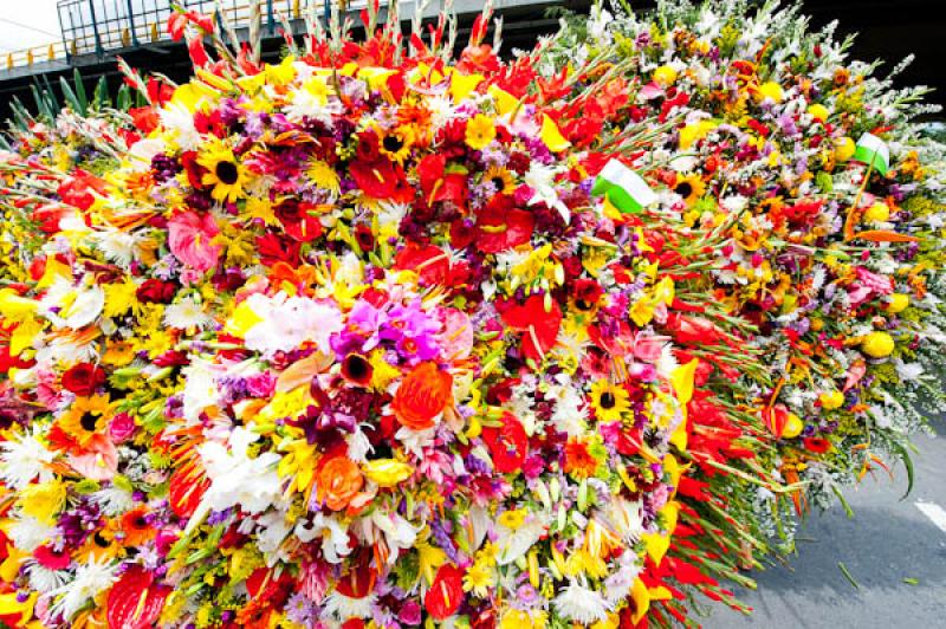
> Depth reading at the surface at <418, 505>? Tell me briefly.
The camera is separated from the surface at <418, 505> by 1.13 m.
> Depth reading at the red anthurium located at <535, 324>? Tell me briefly.
The camera is separated from the red anthurium located at <535, 324> by 1.35 m.
> Depth reading at the green and white flag located at <623, 188>? Tell me briefly.
The camera is separated from the green and white flag located at <623, 188> by 1.42 m.
> Depth reading at the spiky white flower located at <83, 587>? Tell me briefly.
The camera is separated from the spiky white flower located at <83, 587> by 1.23 m.
> Depth reading at the surface at <646, 537>? Tell me briefly.
The camera is separated from the surface at <646, 537> by 1.34 m.
> Depth reading at the surface at <530, 376>? Tell me briefly.
The camera is separated from the surface at <530, 376> by 1.35 m.
